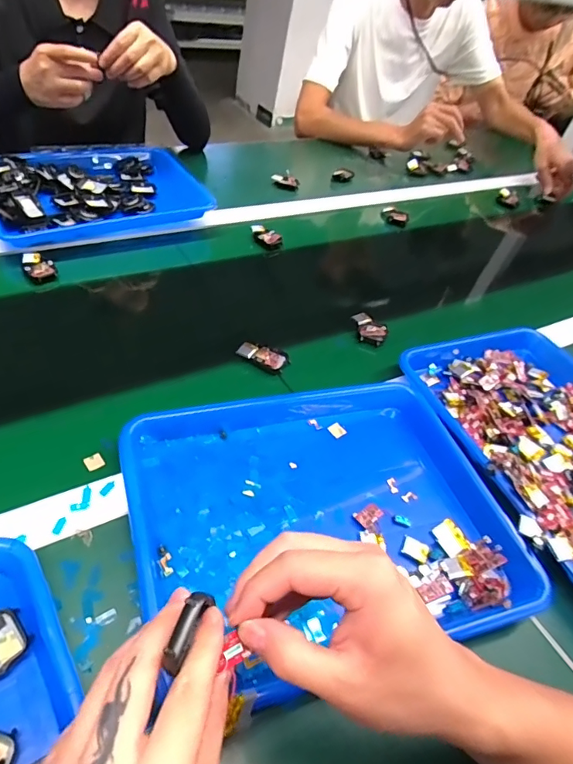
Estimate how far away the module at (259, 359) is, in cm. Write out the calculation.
Opposite edges: (238, 348), (286, 366)
Physical size ≈ 6.4 cm
Size in the image = √((286 − 238)² + (366 − 348)²) = 51 px
Focal length ≈ 460 px
Depth = focal length × physical size ÷ size in the image = 460 × 6.4 ÷ 51 = 57.7 cm
